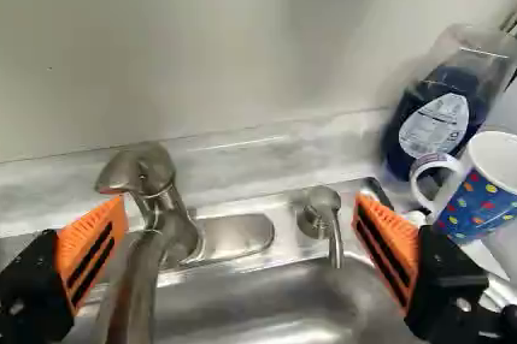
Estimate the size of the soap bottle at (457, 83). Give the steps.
True span ≈ 21.4 cm
Opposite edges: (397, 178), (492, 30)
Span in the image = √((492 − 397)² + (178 − 30)²) = 176 px
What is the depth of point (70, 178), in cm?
37.4
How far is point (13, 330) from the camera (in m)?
0.095
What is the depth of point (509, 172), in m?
0.294
